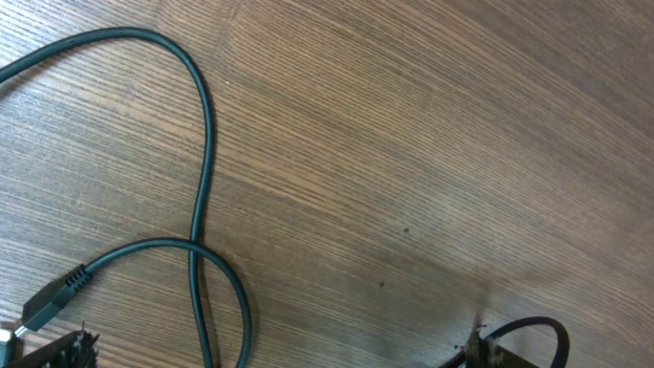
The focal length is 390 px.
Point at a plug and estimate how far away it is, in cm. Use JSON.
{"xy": [42, 307], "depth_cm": 21.6}
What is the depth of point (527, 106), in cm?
27.4
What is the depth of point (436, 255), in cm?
28.0
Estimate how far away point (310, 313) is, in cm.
26.9
